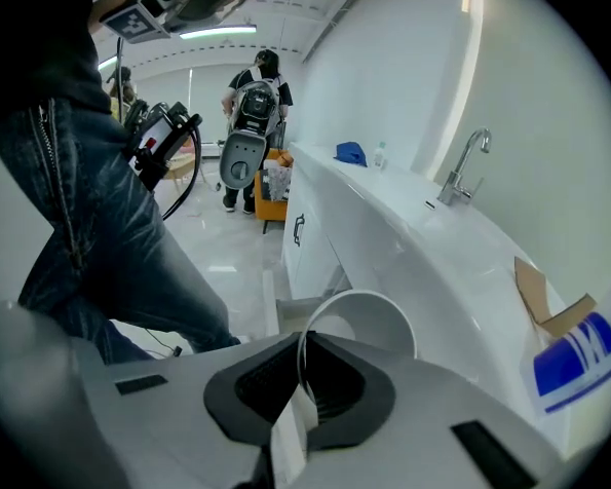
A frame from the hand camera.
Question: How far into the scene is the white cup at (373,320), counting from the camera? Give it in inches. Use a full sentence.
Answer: In this image, the depth of the white cup at (373,320) is roughly 4.5in.

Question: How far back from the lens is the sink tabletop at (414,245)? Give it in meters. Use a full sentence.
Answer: Seen from the camera, the sink tabletop at (414,245) lies at a depth of 0.098m.

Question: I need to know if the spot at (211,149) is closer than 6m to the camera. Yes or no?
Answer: yes

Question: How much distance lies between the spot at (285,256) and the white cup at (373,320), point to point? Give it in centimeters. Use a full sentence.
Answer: A straight line from the spot at (285,256) to the white cup at (373,320) would be 85.4cm long.

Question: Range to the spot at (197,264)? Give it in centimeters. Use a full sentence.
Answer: Seen from the camera, the spot at (197,264) lies at a depth of 101.9cm.

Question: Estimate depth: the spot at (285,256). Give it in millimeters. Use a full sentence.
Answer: The spot at (285,256) appears at a camera distance of 949mm.

